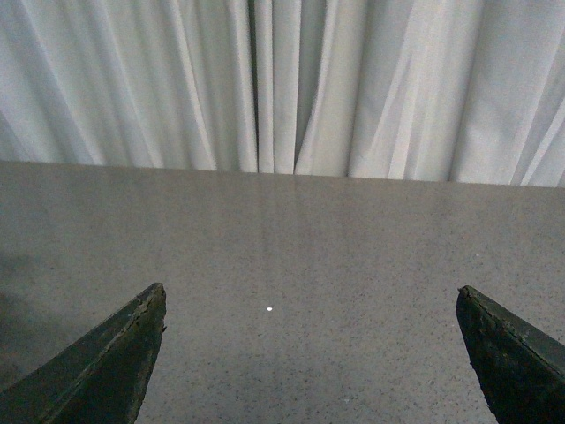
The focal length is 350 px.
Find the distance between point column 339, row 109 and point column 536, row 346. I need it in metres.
0.581 m
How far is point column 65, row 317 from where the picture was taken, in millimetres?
392 mm
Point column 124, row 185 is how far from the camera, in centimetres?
67.6 cm
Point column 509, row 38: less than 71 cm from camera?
yes
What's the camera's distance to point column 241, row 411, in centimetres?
29.5 cm
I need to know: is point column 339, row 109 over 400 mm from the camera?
yes
